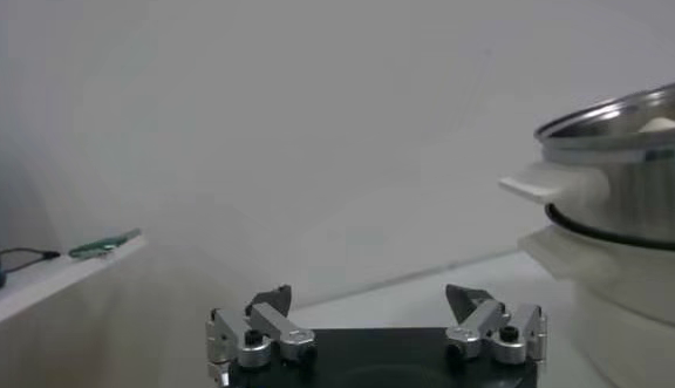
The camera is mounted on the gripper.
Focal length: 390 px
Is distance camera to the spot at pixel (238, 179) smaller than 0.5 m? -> No
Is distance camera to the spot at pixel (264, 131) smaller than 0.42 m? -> No
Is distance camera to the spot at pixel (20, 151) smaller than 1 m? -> Yes
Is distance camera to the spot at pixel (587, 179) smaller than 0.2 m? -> No
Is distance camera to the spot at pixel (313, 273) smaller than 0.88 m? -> Yes
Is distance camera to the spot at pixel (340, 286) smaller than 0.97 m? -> Yes
